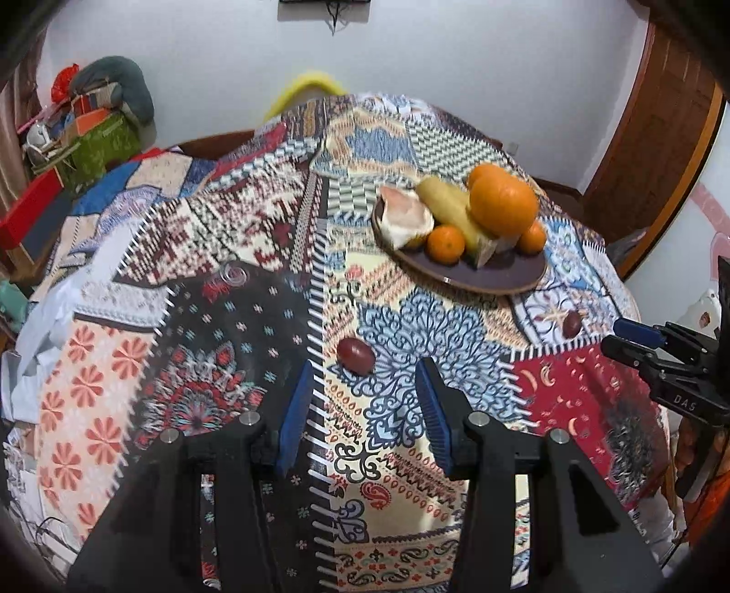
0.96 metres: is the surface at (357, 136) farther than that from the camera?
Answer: No.
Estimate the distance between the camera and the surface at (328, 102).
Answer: 0.524 metres.
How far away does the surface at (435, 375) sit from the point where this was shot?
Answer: 0.103 metres.
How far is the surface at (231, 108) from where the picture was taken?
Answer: 1.070 metres.
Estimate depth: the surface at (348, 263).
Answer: 0.234 metres.
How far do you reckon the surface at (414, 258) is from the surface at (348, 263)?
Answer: 0.058 metres.
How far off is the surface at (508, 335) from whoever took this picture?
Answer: 0.216 metres.
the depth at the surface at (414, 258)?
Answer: 0.244 metres.
